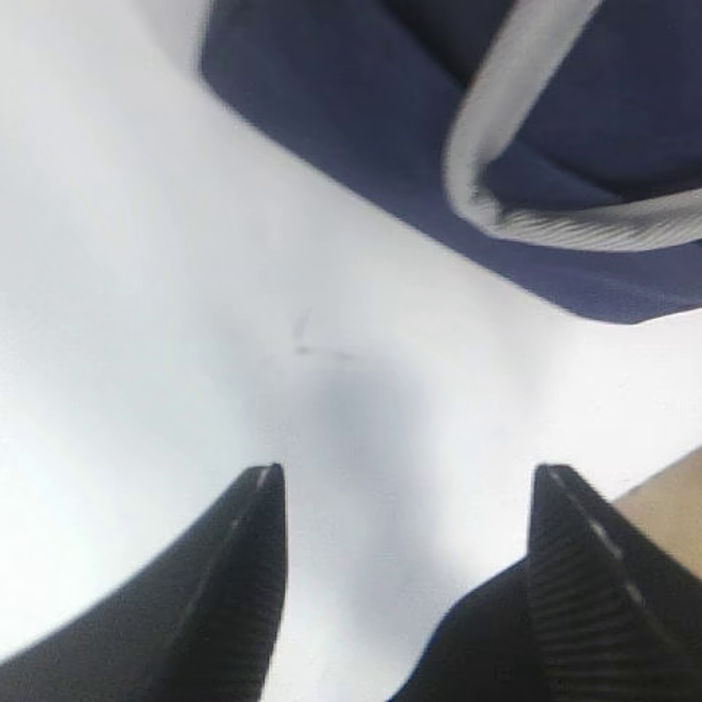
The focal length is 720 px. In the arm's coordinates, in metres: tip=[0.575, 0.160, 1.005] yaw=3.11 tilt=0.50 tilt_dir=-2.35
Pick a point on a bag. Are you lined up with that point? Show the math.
Bag: at (654, 160)
Where the gripper would land: (232, 392)
Error right in the image ≈ 0.113 m
Error up in the image ≈ 0.086 m
Image right, in the arm's axes = (cos(yaw), sin(yaw)) = (cos(3.11), sin(3.11)) = (-1.000, 0.032)
Image up, in the arm's axes = (-sin(yaw), cos(yaw)) = (-0.032, -1.000)
Move = error right · image right + error up · image up = 0.113 · (-1.000, 0.032) + 0.086 · (-0.032, -1.000) = (-0.116, -0.082) m
Target = tip + move = (0.575, 0.160) + (-0.116, -0.082) = (0.459, 0.078) m
Distance to move = √((-0.116)² + (-0.082)²) = 0.142 m
Lined up (within 0.02 m)? 0.142 ≥ 0.02, so no
